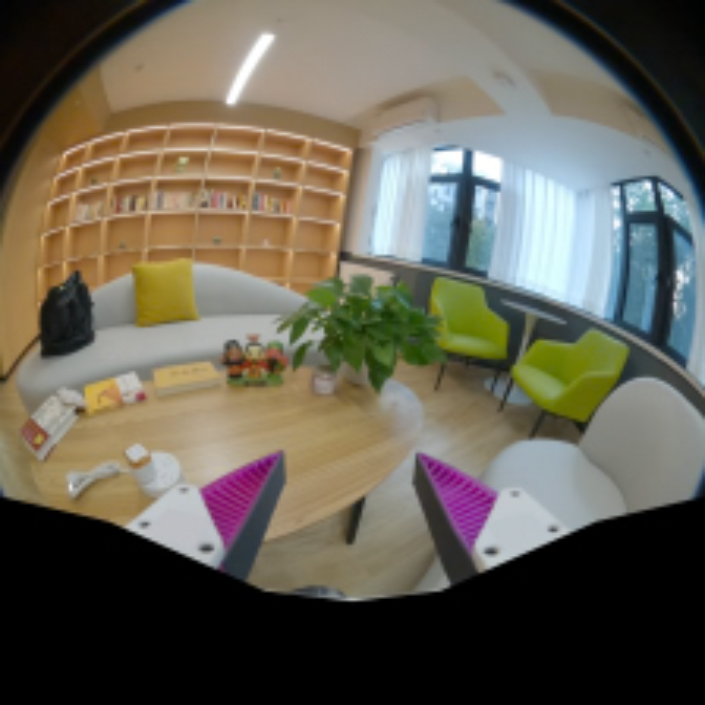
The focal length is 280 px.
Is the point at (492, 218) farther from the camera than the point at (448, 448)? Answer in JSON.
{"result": true}
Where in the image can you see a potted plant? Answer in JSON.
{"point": [363, 328]}
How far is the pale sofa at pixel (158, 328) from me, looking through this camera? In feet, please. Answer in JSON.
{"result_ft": 3.8}
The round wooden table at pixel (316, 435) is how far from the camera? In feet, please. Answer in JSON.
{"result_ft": 2.0}
